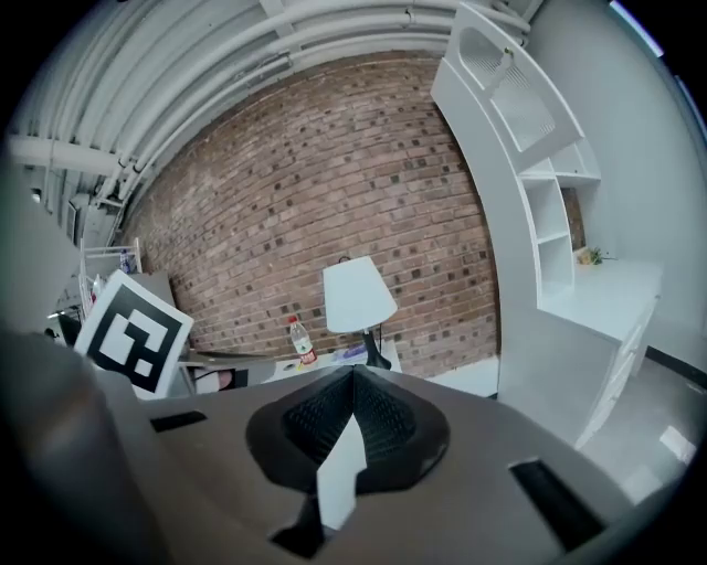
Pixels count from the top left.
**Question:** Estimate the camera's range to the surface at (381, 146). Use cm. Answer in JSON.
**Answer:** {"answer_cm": 69.4}

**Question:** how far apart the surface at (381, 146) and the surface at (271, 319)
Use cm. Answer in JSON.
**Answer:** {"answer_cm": 109.8}

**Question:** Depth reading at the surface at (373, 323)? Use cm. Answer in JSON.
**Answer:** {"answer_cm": 38.8}

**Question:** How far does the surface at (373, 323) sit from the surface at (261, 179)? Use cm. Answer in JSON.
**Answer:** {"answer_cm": 95.9}

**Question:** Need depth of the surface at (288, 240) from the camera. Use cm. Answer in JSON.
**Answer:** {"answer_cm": 80.7}

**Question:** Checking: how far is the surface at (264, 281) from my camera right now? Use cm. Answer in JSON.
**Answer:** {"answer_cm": 85.3}

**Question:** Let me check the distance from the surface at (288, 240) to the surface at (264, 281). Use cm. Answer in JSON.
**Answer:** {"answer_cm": 27.0}

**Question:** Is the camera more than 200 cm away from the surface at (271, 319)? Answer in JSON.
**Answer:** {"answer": false}

